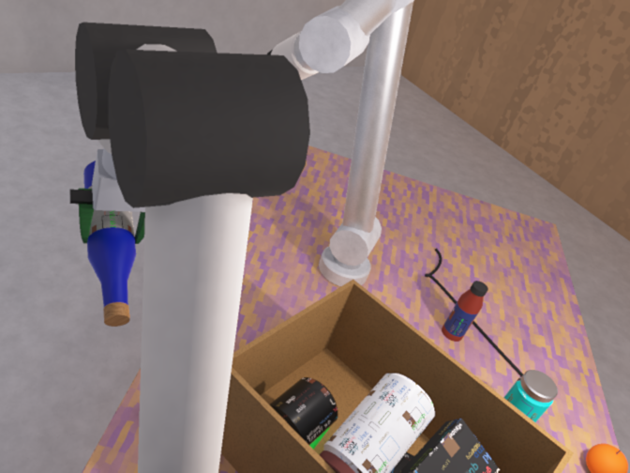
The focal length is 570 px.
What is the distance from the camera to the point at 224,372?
48.2 centimetres

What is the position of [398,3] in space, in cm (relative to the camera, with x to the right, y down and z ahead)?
(12.9, -36.0, 89.8)

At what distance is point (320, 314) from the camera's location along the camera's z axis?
933 millimetres

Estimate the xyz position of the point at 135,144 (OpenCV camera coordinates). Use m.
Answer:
(-0.113, -0.058, 0.355)

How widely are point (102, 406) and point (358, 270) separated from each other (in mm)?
818

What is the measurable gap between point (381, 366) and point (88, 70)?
69.2 centimetres

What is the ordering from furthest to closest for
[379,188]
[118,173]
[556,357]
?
[556,357] → [379,188] → [118,173]

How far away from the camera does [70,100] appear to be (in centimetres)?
267.2

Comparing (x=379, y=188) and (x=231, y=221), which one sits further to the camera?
(x=379, y=188)

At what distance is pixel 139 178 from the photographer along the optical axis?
14.01 inches

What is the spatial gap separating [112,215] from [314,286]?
1.820 feet

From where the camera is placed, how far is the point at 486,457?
2.679 ft

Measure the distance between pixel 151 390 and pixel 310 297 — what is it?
703 millimetres

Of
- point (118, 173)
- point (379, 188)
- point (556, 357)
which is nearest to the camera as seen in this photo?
point (118, 173)

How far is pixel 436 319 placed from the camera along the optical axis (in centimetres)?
121.4

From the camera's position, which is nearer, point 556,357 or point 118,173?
point 118,173

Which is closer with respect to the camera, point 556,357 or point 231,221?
point 231,221

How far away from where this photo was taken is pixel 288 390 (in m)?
0.856

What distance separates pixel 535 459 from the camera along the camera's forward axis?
84.6cm

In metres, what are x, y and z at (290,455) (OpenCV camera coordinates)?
(-0.032, 0.277, 0.727)

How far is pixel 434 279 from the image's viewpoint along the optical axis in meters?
1.310

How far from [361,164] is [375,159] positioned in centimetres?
2.8

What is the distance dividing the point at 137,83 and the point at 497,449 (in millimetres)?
783
